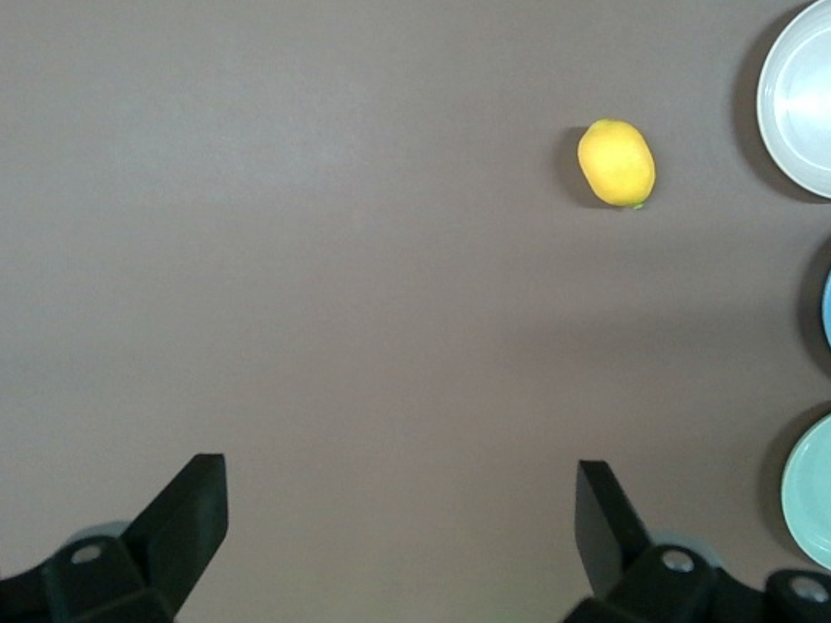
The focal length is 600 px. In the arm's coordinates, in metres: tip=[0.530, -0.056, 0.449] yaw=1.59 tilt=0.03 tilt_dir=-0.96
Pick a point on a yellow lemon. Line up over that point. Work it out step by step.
Yellow lemon: at (616, 164)
Where the gripper would land: (442, 277)
Error right in the picture: about 0.161 m
Error up in the picture: about 0.109 m
Picture right, in the arm's axes = (cos(yaw), sin(yaw)) = (cos(1.59), sin(1.59)) = (-0.019, 1.000)
Picture up, in the arm's axes = (-sin(yaw), cos(yaw)) = (-1.000, -0.019)
Move = error right * picture right + error up * picture up = 0.161 * (-0.019, 1.000) + 0.109 * (-1.000, -0.019) = (-0.112, 0.159) m
Target = tip + move = (0.530, -0.056) + (-0.112, 0.159) = (0.418, 0.103) m
Length of the move = sqrt((-0.112)^2 + 0.159^2) = 0.194 m
Already lined up (within 0.02 m)? 0.194 >= 0.02, so no
